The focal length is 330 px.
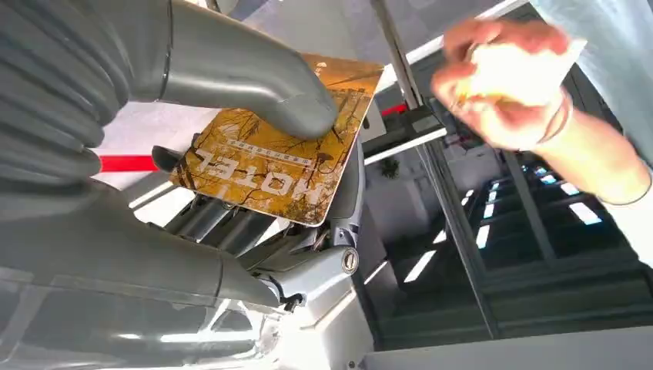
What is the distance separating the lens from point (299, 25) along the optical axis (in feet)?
3.691

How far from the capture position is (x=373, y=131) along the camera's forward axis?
3.310 ft
